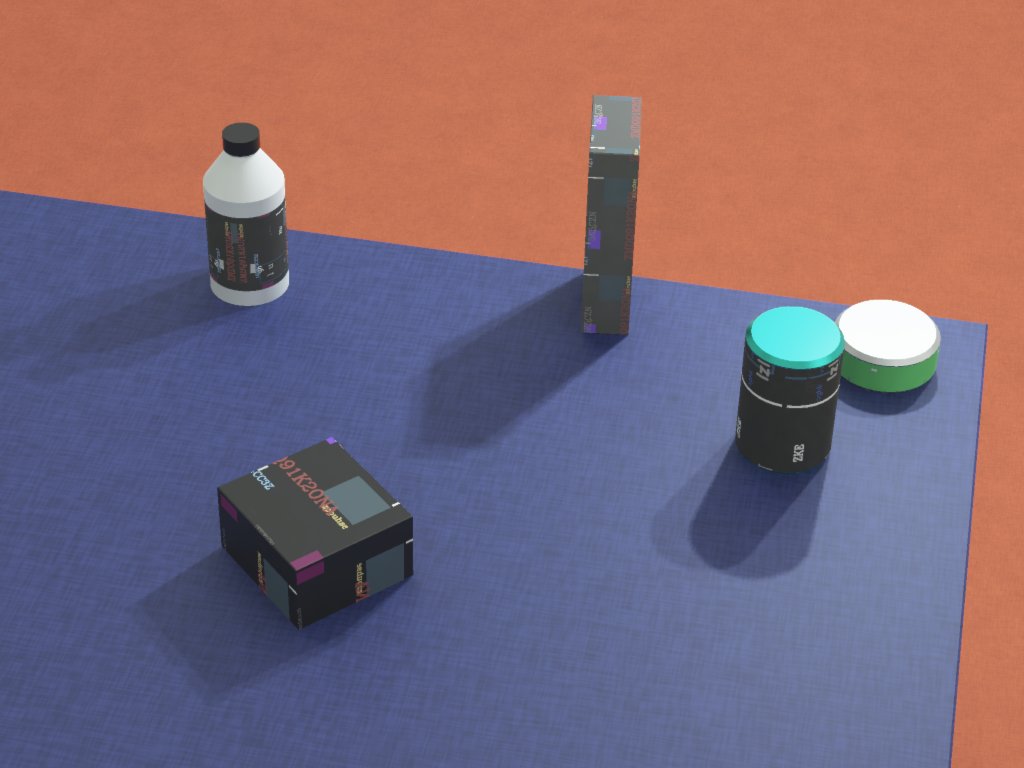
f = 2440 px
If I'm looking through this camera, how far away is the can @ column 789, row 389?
1.80 m.
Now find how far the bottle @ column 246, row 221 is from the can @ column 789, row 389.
0.47 m.
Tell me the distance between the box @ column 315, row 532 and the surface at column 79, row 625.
0.18 m.
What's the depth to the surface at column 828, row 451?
1.87 m.
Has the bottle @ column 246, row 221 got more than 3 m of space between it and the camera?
No.
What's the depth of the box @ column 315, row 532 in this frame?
1.71 m.
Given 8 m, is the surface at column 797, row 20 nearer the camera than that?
Yes.
